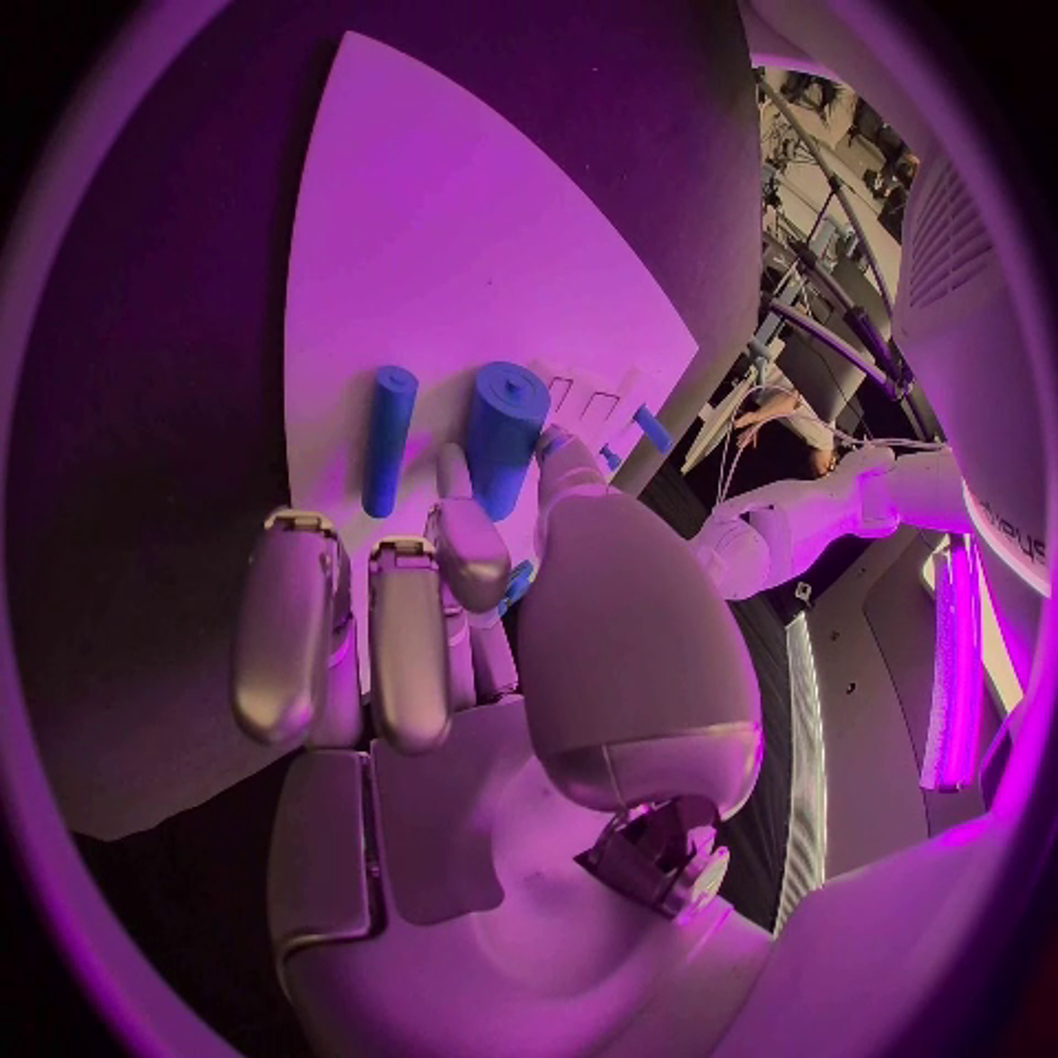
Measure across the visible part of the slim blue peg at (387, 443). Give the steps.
Real span ≈ 4.9 cm
Endpoints: (376, 517), (399, 366)
Apparent span = √((399 - 376)² + (517 - 366)²) = 153 px
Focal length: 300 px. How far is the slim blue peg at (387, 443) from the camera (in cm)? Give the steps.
Depth = focal length × real span / apparent span = 300 × 4.9 / 153 = 9.6 cm
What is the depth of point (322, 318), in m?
0.06
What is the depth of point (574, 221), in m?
0.09
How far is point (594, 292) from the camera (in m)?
0.13
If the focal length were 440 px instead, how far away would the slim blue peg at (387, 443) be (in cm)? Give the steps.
Depth = focal length × real span / apparent span = 440 × 4.9 / 153 = 14.1 cm
